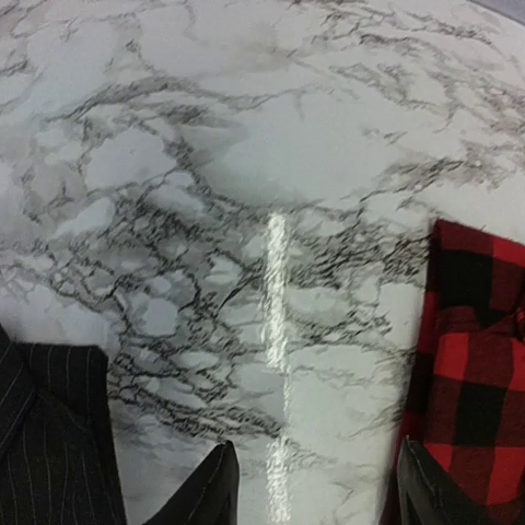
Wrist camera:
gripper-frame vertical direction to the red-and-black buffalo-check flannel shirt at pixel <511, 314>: down
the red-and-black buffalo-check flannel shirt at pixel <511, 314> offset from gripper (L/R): right 131 millimetres
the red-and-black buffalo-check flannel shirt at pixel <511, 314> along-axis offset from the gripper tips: 129 millimetres
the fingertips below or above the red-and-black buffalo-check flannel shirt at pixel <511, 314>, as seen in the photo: below
